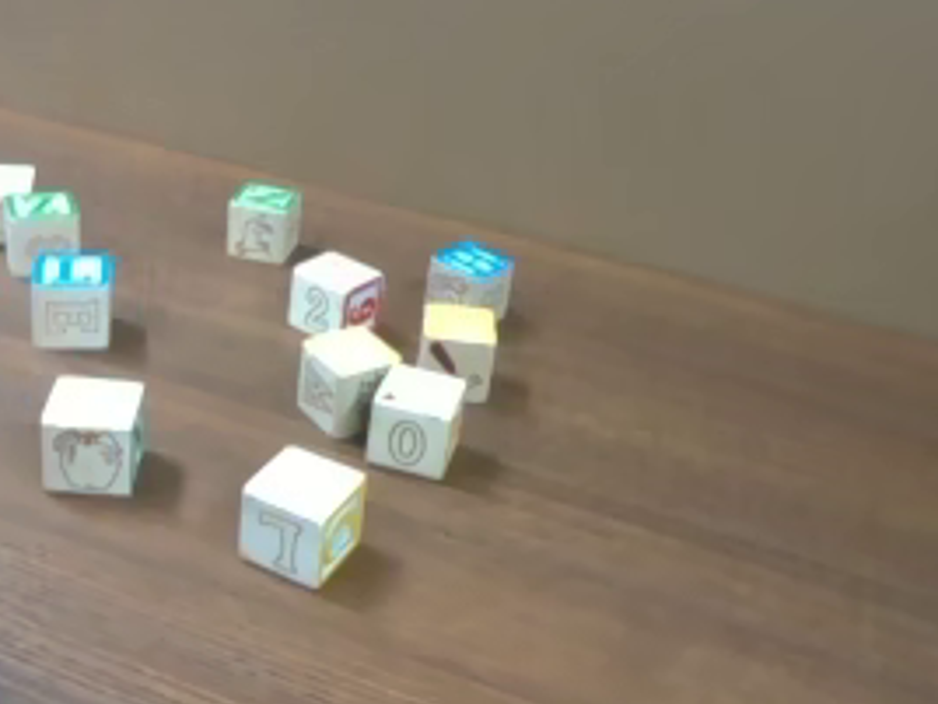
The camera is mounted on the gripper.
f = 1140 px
What does the cream oval-marked cube seen at <295, 537> measure across? Tell me briefly.
=> Approximately 0.041 m.
